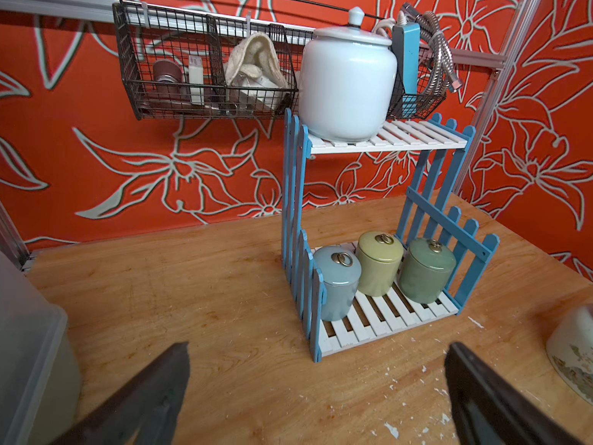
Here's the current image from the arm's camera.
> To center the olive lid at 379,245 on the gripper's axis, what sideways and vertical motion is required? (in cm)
Right by 11.4 centimeters; down by 16.6 centimeters
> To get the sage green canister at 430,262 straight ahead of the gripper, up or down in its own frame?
Down
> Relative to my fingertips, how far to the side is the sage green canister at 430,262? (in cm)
Right by 19.7 centimeters
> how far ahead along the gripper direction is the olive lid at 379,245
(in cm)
30.7 centimeters
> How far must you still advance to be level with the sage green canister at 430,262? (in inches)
11.3 inches
